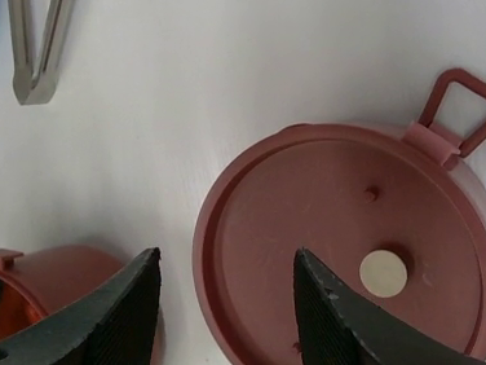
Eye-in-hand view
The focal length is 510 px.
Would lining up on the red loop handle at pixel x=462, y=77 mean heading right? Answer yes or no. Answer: Yes
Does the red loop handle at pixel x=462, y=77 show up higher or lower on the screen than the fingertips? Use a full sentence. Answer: In the image, the red loop handle at pixel x=462, y=77 appears higher than the fingertips.
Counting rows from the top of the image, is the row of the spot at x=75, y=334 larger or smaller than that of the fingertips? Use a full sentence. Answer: The row number is larger for the spot at x=75, y=334.
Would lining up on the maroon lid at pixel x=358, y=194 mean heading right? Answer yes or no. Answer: Yes
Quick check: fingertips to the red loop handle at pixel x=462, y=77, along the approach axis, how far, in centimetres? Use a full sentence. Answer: The fingertips would come level with the red loop handle at pixel x=462, y=77 after a forward move of 12.7 cm.
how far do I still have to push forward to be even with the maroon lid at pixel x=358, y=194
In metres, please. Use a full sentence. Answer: The fingertips would come level with the maroon lid at pixel x=358, y=194 after a forward move of 0.064 m.
